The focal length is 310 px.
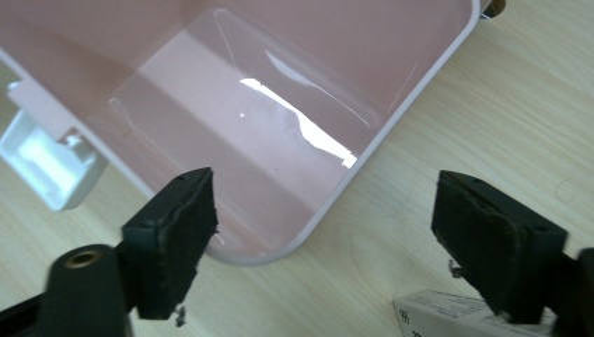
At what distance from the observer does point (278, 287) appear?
0.215m

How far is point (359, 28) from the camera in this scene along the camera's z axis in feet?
0.669

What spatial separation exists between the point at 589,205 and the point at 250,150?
262 millimetres

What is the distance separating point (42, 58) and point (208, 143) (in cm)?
11.7

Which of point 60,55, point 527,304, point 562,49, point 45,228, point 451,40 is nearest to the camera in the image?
point 527,304

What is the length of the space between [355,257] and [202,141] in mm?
150

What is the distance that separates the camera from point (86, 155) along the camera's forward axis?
12.2 centimetres

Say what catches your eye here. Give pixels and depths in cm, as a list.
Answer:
- latch (48,162): 13.3 cm

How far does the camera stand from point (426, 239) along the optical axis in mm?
223

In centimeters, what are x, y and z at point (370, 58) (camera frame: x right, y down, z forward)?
(5.3, -7.9, 21.9)

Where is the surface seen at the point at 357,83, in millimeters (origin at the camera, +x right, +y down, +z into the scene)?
(51, -70, 252)

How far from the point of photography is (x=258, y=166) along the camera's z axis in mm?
240

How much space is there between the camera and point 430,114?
254mm

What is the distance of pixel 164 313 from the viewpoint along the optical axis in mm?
66

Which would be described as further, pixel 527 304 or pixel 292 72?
pixel 292 72

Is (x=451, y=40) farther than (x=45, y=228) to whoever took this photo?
No

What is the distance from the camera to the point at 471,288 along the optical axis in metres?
0.213

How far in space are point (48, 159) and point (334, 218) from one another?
0.173m
